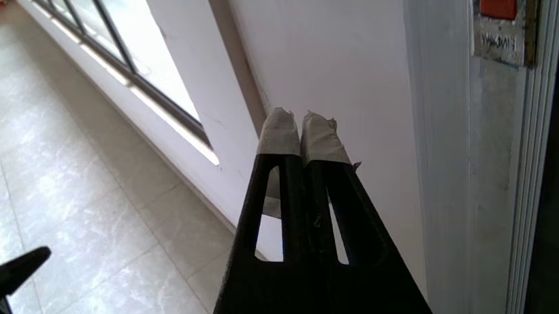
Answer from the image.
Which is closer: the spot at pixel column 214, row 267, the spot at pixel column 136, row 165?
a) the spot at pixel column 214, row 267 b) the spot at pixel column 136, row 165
a) the spot at pixel column 214, row 267
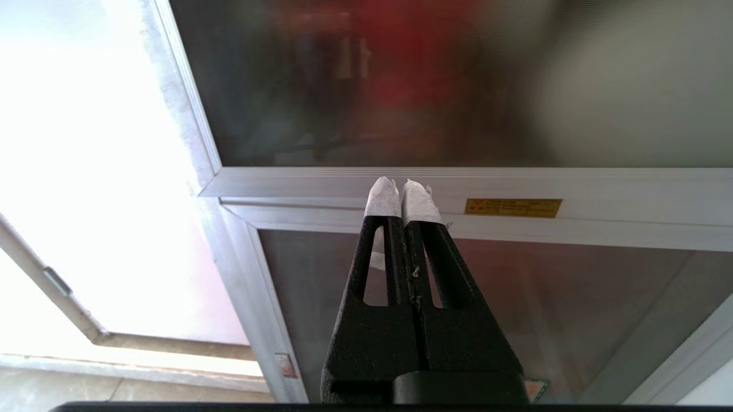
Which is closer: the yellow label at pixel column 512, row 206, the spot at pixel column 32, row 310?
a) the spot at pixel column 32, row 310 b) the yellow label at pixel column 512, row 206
b) the yellow label at pixel column 512, row 206
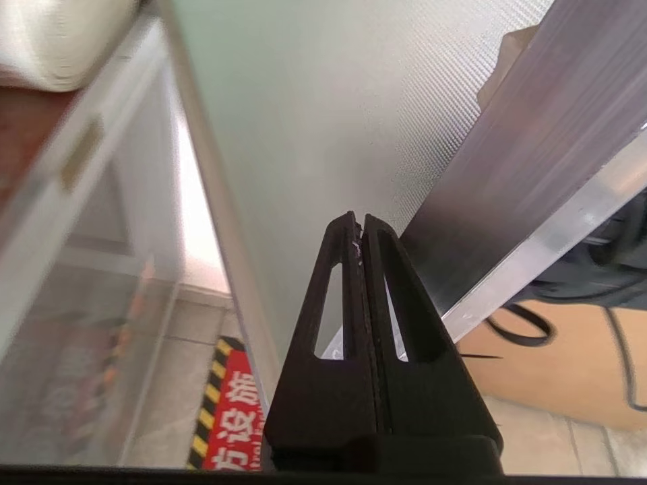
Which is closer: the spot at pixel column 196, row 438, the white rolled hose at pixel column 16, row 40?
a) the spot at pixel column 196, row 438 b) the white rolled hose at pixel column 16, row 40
b) the white rolled hose at pixel column 16, row 40
